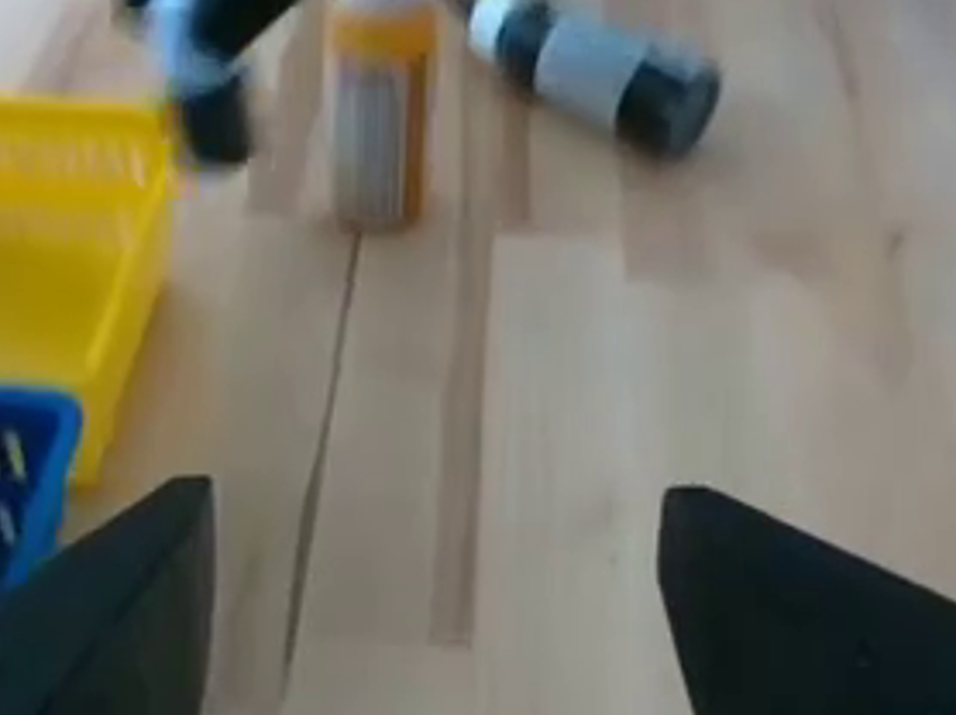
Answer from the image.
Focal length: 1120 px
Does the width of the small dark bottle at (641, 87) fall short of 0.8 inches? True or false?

False

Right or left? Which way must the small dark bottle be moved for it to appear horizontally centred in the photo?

left

